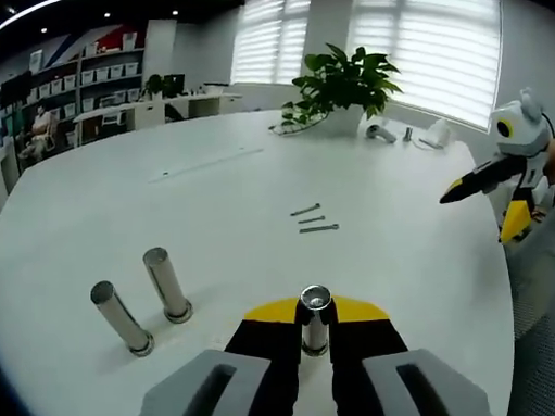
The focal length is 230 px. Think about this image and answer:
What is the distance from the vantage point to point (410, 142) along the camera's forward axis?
861mm

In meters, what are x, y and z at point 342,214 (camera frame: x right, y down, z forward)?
(0.093, 0.010, 0.319)

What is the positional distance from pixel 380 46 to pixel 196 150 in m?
2.43

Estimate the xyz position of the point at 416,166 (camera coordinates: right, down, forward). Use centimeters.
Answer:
(38.7, -11.5, 55.3)

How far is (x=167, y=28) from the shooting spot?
3621mm

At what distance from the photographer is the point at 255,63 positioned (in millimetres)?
3265

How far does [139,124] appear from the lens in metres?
2.29

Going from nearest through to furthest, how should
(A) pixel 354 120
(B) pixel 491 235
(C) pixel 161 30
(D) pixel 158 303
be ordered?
(D) pixel 158 303
(B) pixel 491 235
(A) pixel 354 120
(C) pixel 161 30

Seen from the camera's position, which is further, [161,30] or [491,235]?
[161,30]

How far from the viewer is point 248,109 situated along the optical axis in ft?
11.93

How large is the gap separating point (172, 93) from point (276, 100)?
1.61 meters

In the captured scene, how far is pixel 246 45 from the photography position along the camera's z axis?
3.29 meters

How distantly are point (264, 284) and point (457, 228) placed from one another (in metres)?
0.31

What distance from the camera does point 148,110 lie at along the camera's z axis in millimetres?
2275

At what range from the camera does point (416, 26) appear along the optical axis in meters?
1.48

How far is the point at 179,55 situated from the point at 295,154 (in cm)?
555.3

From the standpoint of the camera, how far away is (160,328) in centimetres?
15.3

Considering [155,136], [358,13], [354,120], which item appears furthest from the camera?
[358,13]

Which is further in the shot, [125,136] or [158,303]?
[125,136]

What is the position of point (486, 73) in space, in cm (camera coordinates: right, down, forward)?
(189.7, -127.2, 118.8)

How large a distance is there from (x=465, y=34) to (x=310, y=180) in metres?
2.46

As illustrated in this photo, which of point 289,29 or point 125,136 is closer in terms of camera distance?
point 125,136

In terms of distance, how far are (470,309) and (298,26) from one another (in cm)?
352.7
